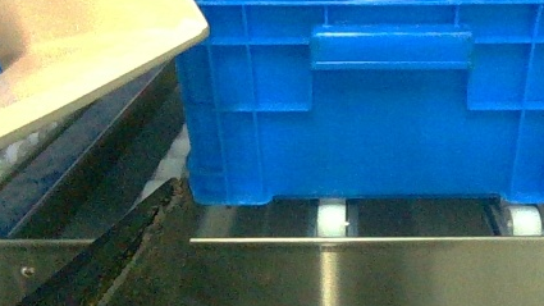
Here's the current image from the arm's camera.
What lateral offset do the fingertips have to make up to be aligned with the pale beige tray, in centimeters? I'd say 17.7 centimetres left.
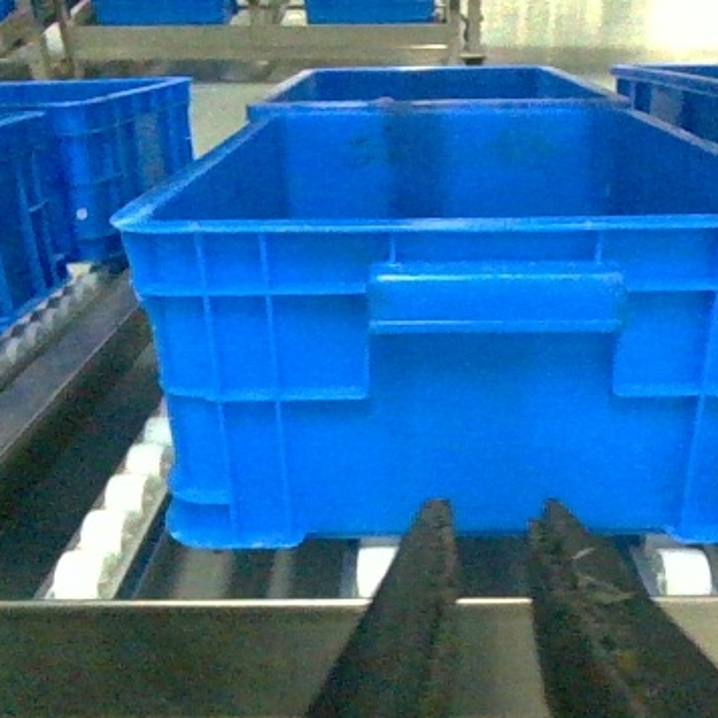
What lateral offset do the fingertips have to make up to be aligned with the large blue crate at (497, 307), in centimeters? I'd say 2.4 centimetres right.
